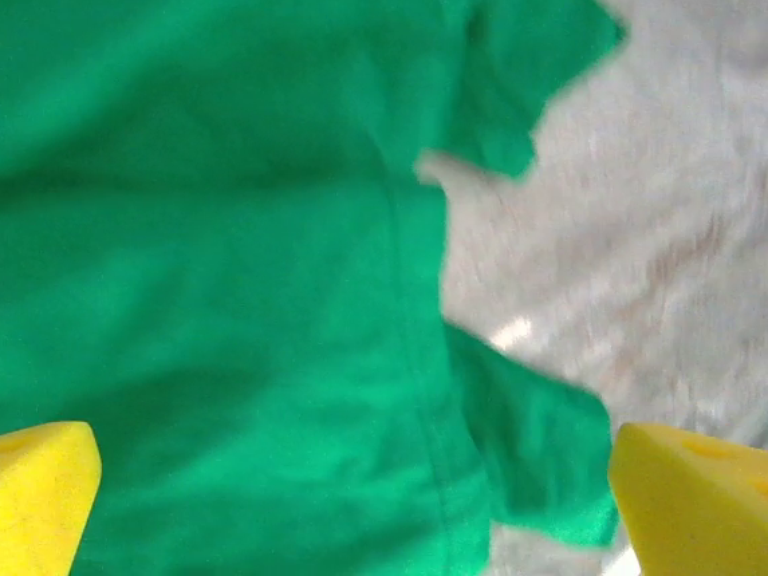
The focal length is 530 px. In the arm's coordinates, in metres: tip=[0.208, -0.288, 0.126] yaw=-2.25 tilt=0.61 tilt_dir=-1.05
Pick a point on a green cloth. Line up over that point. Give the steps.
Green cloth: at (176, 231)
Spot straight below the gripper: (297, 397)
Error right in the image ≈ -0.037 m
Error up in the image ≈ 0.050 m
Image right, in the arm's axes = (cos(yaw), sin(yaw)) = (cos(-2.25), sin(-2.25)) = (-0.628, -0.778)
Image up, in the arm's axes = (-sin(yaw), cos(yaw)) = (0.778, -0.628)
Move = error right * image right + error up * image up = -0.037 * (-0.628, -0.778) + 0.050 * (0.778, -0.628) = (0.062, -0.003) m
Goal = tip + move = (0.208, -0.288) + (0.062, -0.003) = (0.270, -0.291) m
Distance to move = sqrt(0.062^2 + (-0.003)^2) = 0.062 m
Already lined up (within 0.02 m)? 0.062 >= 0.02, so no
